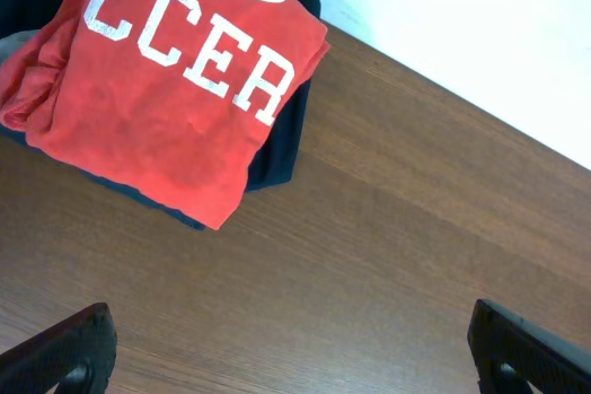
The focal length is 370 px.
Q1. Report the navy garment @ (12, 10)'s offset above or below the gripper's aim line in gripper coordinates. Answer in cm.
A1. up by 7.5

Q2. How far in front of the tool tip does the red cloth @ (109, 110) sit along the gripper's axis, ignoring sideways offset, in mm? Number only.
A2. 184

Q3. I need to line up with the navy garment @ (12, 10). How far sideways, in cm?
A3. left by 23.1

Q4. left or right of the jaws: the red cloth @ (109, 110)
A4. left

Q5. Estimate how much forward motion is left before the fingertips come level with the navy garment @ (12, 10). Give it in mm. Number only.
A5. 259

